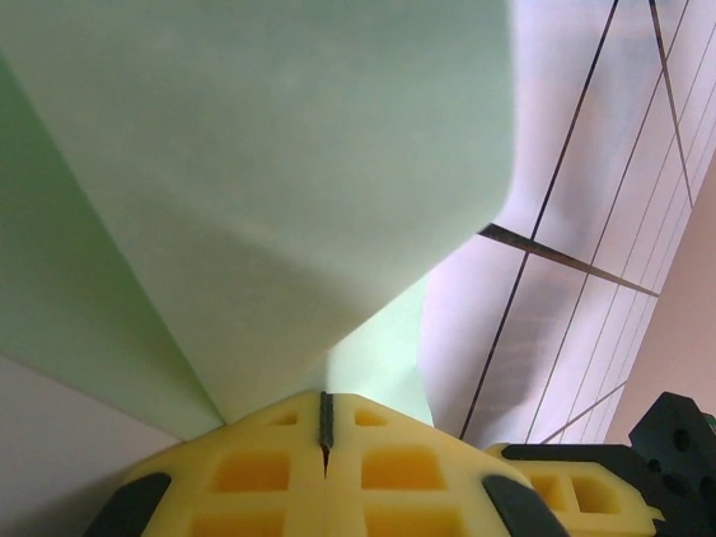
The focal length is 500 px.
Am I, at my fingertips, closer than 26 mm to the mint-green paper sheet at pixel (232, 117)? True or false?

False.

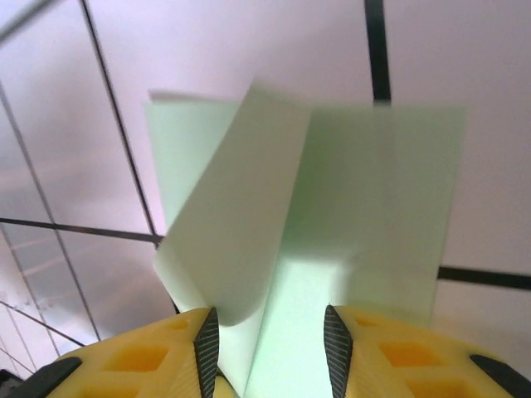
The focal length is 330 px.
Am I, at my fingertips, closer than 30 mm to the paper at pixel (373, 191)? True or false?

False.

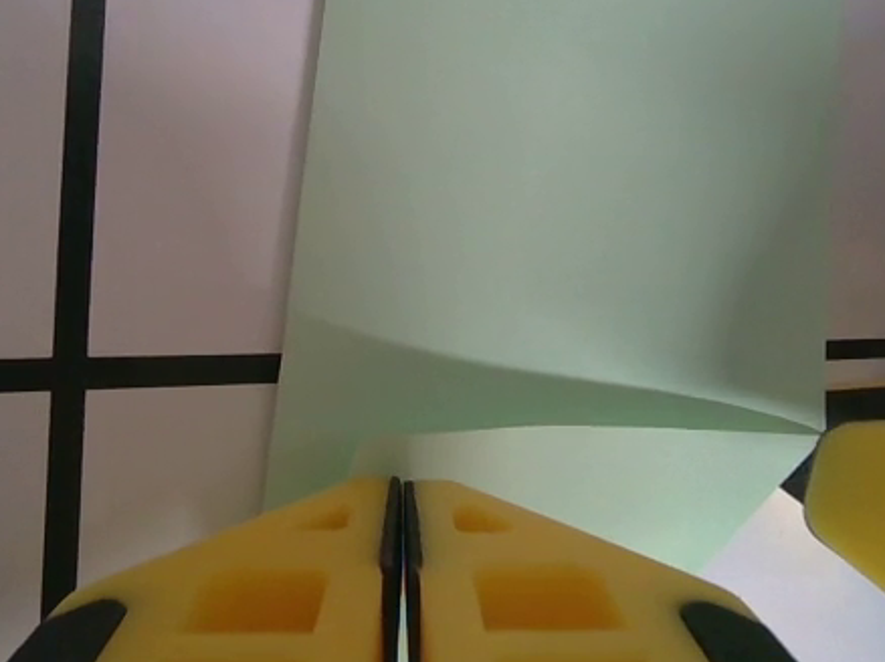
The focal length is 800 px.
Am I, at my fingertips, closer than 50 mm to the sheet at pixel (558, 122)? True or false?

False.

